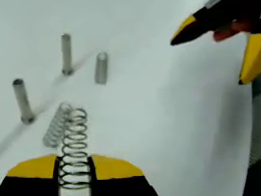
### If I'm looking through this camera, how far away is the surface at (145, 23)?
0.409 m

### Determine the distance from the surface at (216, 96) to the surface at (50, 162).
0.254 m

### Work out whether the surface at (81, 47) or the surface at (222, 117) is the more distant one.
The surface at (81, 47)

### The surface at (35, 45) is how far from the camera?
0.310 m

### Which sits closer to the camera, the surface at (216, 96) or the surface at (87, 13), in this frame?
The surface at (216, 96)

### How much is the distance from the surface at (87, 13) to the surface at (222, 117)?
0.327 m

